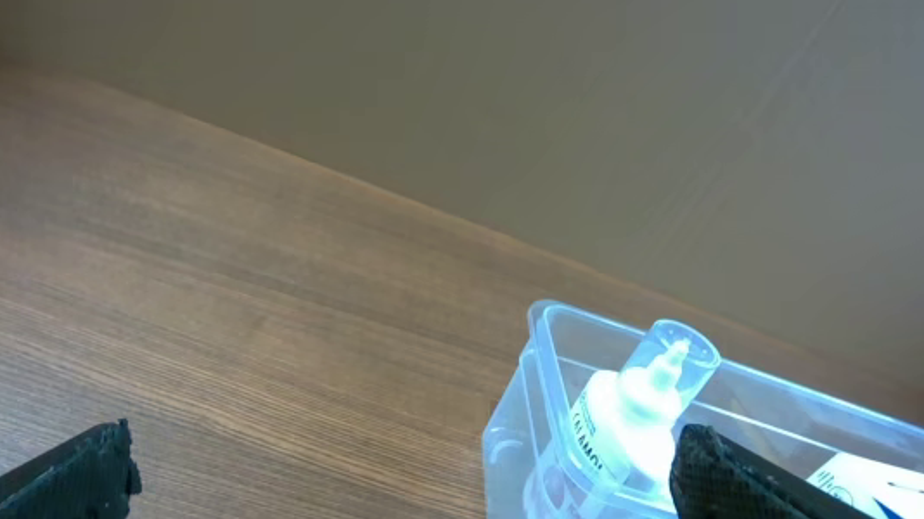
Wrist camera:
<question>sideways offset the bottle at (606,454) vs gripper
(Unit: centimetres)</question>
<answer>Right 8.6 centimetres</answer>
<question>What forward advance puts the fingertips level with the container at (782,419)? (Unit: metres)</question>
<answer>0.185 metres</answer>
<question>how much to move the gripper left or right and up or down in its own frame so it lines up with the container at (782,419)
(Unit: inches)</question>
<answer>Right 8.8 inches; down 6.4 inches</answer>
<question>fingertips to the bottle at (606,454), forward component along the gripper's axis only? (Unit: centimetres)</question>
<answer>10.7 centimetres</answer>
